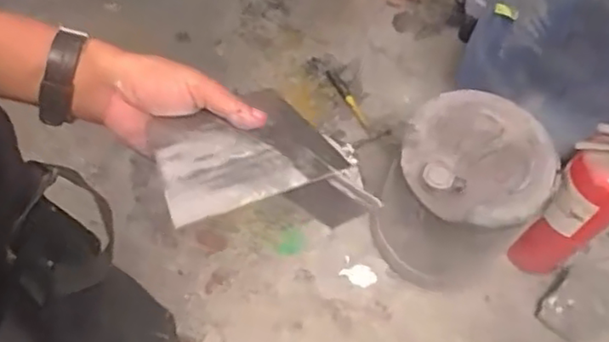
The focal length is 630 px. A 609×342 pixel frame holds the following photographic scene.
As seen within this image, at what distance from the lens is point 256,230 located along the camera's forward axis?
5.263 feet

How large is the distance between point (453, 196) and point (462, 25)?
962mm

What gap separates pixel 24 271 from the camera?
364 millimetres

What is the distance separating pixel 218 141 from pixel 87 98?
0.344ft

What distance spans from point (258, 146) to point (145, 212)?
116.6cm

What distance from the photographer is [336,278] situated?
1553mm

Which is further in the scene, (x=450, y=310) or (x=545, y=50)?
(x=450, y=310)

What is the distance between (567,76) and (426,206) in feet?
1.207

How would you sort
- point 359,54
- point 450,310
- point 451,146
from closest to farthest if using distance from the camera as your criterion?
point 451,146 → point 450,310 → point 359,54

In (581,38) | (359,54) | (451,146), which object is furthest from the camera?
(359,54)

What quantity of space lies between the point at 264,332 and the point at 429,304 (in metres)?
0.389

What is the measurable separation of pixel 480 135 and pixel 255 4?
1.026 meters

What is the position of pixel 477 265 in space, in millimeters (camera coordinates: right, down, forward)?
(341, 185, 1285)

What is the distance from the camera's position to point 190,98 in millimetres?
472

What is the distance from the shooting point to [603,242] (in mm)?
1700

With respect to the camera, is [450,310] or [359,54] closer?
[450,310]

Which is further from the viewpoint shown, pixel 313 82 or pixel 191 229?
pixel 313 82

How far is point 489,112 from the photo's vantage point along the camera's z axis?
1.323 m

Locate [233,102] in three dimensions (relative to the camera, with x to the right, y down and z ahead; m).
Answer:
(-0.055, -0.053, 0.481)

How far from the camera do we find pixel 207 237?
1563mm

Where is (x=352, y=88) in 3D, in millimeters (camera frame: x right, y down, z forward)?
(139, -242, 1862)

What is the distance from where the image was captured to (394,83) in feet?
6.029

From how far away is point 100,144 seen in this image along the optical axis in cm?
162.8
